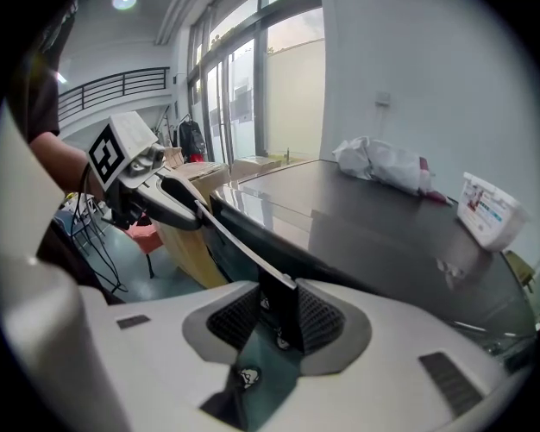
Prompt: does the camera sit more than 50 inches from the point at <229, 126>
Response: yes

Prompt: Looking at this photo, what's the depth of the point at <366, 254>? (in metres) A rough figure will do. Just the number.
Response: 0.09

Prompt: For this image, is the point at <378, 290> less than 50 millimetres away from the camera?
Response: no

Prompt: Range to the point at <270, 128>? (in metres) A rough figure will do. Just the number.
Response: 1.39

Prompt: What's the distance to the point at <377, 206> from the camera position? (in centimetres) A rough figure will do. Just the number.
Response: 16

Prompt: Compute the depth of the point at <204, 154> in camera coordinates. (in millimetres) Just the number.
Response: 2387

